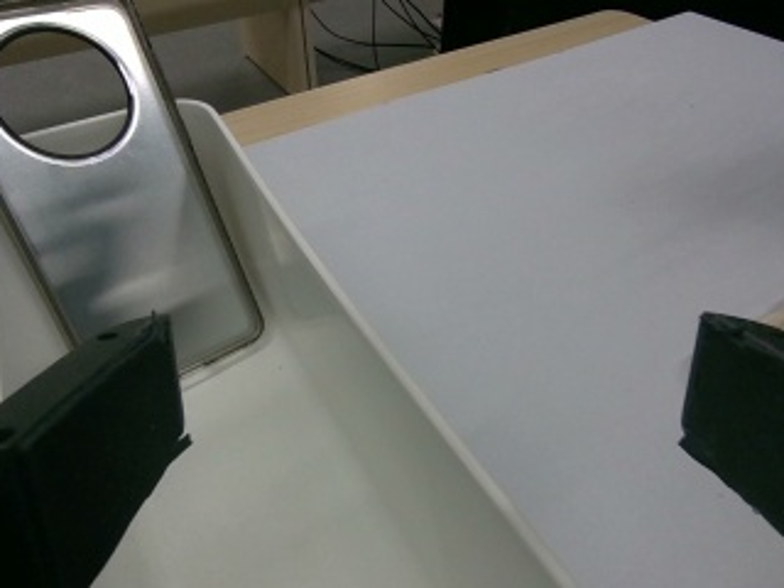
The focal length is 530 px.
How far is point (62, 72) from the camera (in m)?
2.04
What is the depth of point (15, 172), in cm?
20.8
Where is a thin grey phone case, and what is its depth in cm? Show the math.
Location: (109, 214)
Edge pixels: (1, 215), (184, 132)
Apparent size = sqrt((184 - 1)^2 + (215 - 132)^2) = 201 px
Physical size ≈ 7.9 cm
Depth = focal length * physical size / apparent size = 530 * 7.9 / 201 = 20.8 cm
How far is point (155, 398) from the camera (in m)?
0.08
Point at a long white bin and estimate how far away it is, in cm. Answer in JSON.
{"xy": [327, 491], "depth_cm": 21.1}
